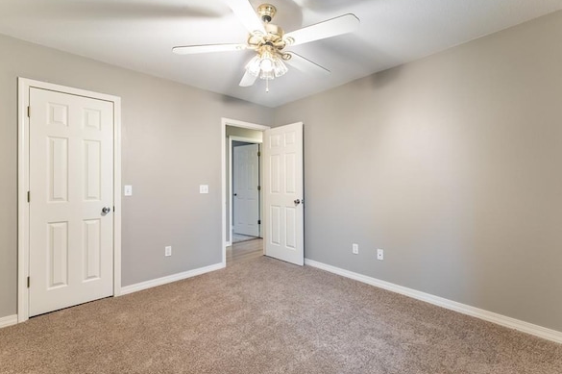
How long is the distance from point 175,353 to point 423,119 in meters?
2.93

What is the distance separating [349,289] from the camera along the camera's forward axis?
286 cm

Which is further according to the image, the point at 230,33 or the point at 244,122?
the point at 244,122

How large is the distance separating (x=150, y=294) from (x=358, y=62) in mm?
3285

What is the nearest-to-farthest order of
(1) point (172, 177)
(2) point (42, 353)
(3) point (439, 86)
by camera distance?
(2) point (42, 353) → (3) point (439, 86) → (1) point (172, 177)

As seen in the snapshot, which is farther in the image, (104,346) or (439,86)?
(439,86)

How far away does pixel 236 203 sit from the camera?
6261mm

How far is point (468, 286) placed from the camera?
2293mm

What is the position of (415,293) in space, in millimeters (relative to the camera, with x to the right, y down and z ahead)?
(1385, 1097, 2642)

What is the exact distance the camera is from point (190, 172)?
3374 mm

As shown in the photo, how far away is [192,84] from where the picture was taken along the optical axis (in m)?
3.31

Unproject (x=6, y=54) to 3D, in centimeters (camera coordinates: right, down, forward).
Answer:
(-229, -111, 225)

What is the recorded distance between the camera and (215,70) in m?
2.89

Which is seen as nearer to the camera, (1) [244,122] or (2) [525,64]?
(2) [525,64]

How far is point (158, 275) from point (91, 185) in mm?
1223

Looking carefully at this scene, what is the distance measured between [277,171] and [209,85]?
5.01 feet

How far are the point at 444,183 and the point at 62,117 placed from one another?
3.63m

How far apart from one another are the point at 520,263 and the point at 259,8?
2767 mm

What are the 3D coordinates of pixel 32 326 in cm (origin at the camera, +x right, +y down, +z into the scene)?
(-204, 115, 218)

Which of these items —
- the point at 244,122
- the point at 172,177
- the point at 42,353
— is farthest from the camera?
the point at 244,122

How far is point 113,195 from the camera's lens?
278 centimetres

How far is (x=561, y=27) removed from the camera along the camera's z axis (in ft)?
6.14

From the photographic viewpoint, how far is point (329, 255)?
350 cm
